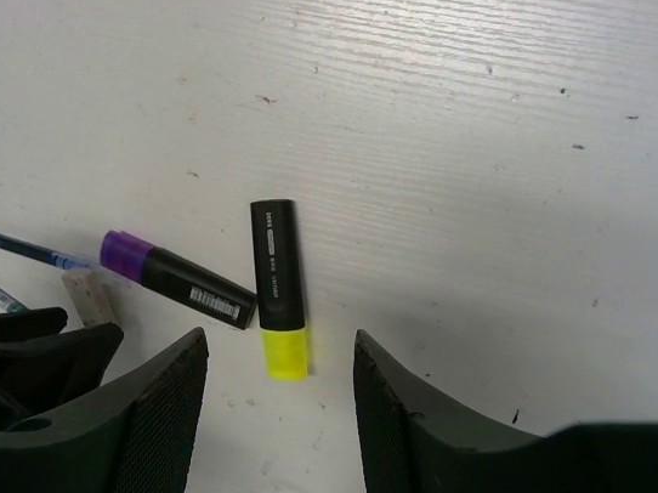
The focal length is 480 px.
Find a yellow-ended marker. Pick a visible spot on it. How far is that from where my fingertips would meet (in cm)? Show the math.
Where the fingertips would meet: at (278, 339), depth ≈ 14.9 cm
Yellow-ended marker: at (276, 242), depth ≈ 26.0 cm
Forward = object depth - fingertip depth = 26.0 - 14.9 = 11.1 cm
Right of the fingertips ≈ -0.6 cm
Down from the fingertips ≈ -4.1 cm
Total distance = √(forward² + right² + down²) = √(11.1² + (-0.6)² + (-4.1)²) = 11.8 cm
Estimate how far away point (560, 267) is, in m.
0.227
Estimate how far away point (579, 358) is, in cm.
23.7
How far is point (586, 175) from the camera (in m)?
0.211
